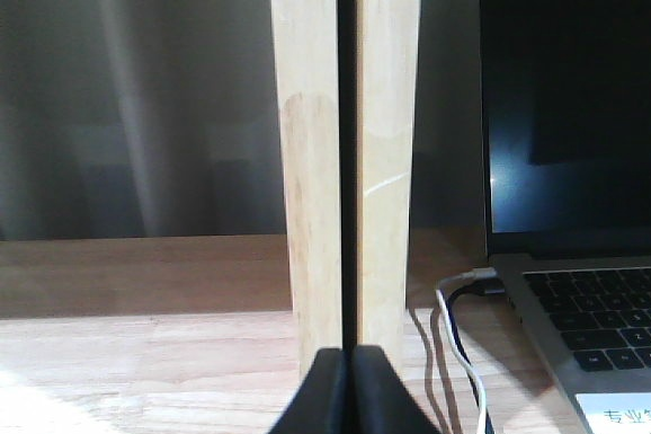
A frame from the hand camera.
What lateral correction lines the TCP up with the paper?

15.4 cm to the right.

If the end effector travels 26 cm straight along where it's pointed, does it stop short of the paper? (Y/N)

N.

